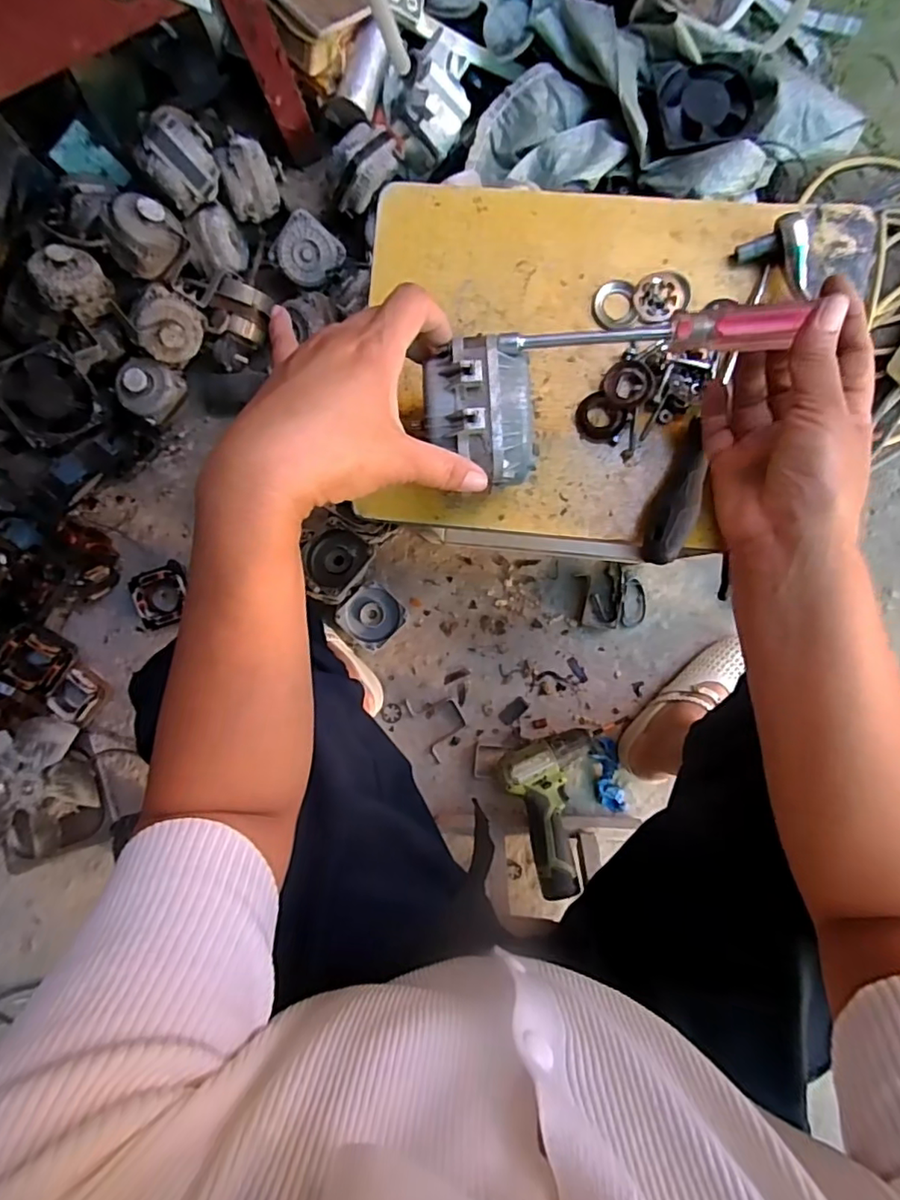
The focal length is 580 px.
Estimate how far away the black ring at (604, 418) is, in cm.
40.2
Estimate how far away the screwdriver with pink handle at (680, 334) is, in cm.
31.8
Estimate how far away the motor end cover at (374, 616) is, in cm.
84.9
